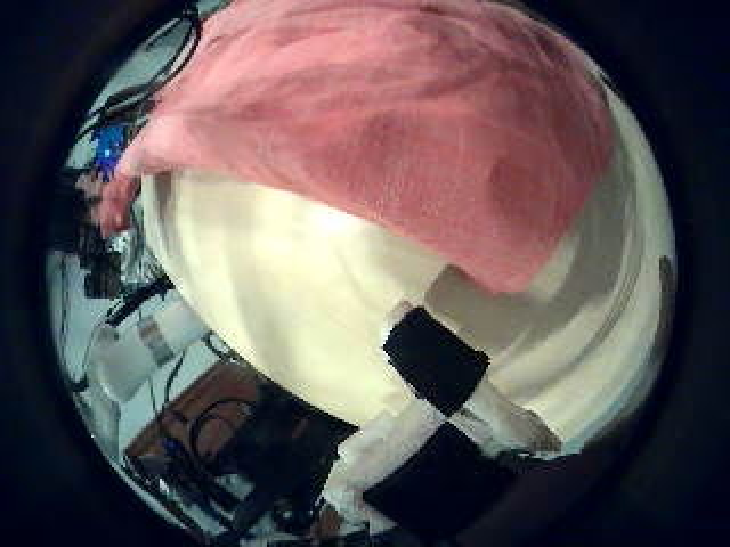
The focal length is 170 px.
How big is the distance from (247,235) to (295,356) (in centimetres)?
10.0

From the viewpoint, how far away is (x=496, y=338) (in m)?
0.064

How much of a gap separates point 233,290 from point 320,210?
11.5 cm

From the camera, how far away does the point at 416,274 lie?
0.068 metres

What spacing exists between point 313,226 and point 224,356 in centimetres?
49.1

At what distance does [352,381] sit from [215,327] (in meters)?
0.215

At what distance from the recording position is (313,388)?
142 mm

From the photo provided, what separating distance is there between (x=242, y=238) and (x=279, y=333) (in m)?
0.076

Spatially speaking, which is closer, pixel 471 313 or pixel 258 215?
pixel 471 313

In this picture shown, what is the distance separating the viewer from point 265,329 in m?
0.129

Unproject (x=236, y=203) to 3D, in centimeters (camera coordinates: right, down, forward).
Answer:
(-7.8, -4.1, 9.1)

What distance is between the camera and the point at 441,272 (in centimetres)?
6.4

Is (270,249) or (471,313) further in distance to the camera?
(270,249)

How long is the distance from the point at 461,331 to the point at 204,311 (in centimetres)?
30.1

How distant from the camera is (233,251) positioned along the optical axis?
0.353ft

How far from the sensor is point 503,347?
0.064 m

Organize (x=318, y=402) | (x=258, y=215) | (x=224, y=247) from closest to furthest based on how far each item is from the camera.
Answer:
(x=258, y=215) → (x=224, y=247) → (x=318, y=402)

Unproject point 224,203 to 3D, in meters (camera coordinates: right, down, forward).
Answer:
(-0.092, -0.045, 0.095)

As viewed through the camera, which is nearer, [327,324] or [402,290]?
[402,290]

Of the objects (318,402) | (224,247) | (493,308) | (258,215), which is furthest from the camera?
(318,402)

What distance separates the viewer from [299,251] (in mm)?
85

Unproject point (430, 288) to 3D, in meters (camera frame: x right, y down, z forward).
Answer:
(0.029, 0.008, 0.068)

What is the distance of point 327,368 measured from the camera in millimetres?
117
